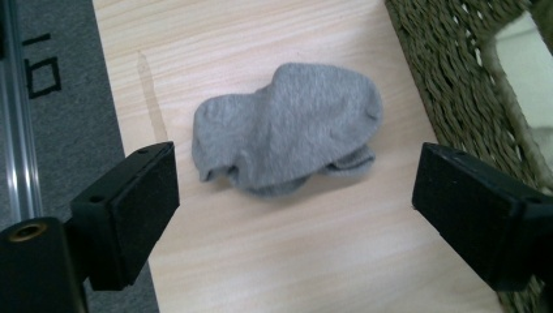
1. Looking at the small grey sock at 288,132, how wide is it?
About 8.1 cm across.
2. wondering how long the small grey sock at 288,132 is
About 14.1 cm, I think.
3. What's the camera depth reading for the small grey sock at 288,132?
20.1 cm or so.
